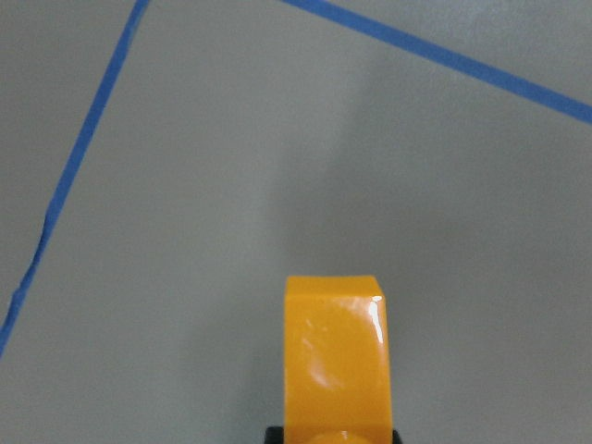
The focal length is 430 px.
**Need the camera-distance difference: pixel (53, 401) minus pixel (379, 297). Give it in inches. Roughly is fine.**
5 inches more distance.

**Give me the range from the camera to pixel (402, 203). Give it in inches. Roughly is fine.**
I'd estimate 11 inches.

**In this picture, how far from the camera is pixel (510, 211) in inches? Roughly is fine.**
Estimated at 10 inches.

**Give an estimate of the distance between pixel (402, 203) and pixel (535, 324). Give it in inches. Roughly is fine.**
Best guess: 4 inches.

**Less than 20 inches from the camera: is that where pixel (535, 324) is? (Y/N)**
Y

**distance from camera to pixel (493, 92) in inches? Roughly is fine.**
Roughly 10 inches from the viewpoint.

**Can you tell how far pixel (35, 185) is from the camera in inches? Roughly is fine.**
The depth is 12 inches.

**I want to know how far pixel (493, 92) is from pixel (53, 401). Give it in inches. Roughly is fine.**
About 14 inches.

